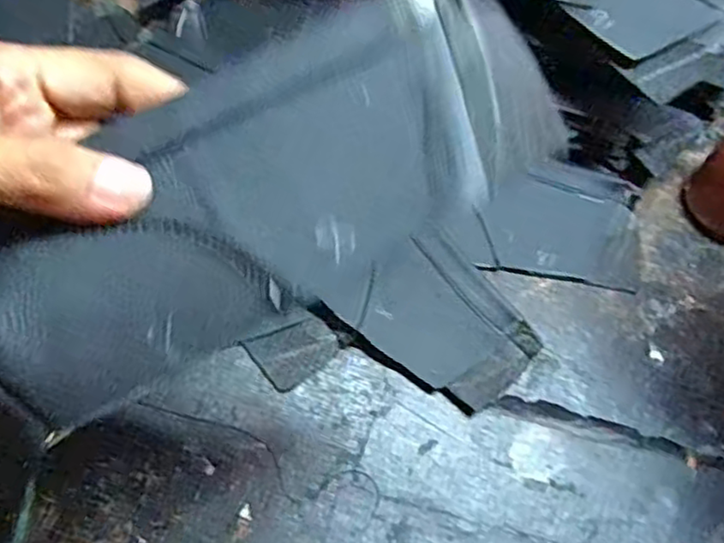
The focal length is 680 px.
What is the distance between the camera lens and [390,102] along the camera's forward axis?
19.9 centimetres

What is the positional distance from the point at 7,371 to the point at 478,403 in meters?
0.274

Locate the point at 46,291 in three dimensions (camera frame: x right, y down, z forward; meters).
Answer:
(-0.091, 0.006, 0.190)

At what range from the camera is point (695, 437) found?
410mm

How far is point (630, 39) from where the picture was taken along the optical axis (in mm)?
387

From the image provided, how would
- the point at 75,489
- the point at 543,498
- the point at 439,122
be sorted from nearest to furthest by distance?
the point at 439,122
the point at 75,489
the point at 543,498

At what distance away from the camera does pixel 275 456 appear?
1.222 feet

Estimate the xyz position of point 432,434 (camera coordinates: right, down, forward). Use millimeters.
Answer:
(39, 92, 391)

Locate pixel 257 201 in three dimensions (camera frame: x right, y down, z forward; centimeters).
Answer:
(-3.1, -2.0, 19.7)

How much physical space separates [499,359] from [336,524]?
13.3cm

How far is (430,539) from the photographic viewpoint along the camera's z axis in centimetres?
36.7

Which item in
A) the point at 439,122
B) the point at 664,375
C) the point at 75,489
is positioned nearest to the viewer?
the point at 439,122

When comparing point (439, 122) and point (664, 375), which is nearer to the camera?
point (439, 122)

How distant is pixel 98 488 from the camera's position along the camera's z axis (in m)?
0.351

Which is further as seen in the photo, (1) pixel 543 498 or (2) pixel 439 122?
(1) pixel 543 498

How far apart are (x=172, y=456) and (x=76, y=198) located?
21.6 centimetres

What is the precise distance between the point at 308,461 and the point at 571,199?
0.238m

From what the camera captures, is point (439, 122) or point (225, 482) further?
point (225, 482)

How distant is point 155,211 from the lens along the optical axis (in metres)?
0.195

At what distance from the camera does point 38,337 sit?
188 mm

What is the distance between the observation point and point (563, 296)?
1.452 feet

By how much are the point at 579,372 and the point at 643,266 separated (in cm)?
9.1

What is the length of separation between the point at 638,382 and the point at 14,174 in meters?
0.368
